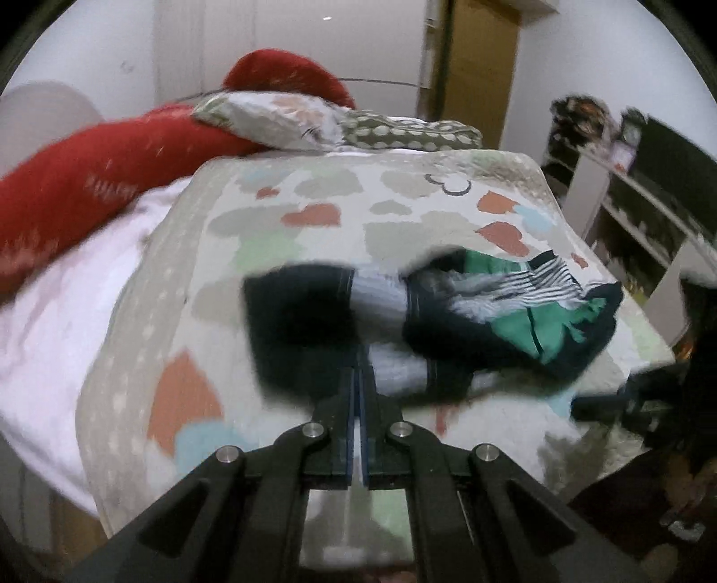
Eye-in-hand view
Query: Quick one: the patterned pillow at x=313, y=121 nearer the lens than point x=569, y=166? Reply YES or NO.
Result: YES
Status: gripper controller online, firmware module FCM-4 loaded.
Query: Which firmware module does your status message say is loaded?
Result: FCM-4
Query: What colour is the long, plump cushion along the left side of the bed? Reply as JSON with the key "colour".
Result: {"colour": "red"}
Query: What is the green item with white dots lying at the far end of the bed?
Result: A pillow
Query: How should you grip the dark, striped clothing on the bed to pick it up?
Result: Pinch a fold and lift gently
